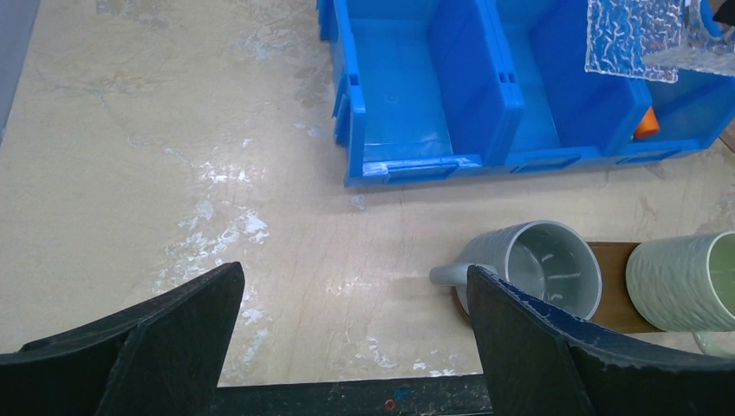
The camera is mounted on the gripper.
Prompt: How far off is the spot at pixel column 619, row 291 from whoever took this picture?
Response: Approximately 41.4 cm

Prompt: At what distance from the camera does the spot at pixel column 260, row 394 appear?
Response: Approximately 34.0 cm

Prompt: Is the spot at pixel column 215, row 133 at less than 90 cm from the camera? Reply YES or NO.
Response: YES

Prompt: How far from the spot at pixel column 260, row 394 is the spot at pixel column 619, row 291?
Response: Approximately 39.3 cm

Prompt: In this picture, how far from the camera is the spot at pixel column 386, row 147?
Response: Approximately 42.6 cm

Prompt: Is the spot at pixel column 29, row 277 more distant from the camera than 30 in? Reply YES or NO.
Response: NO

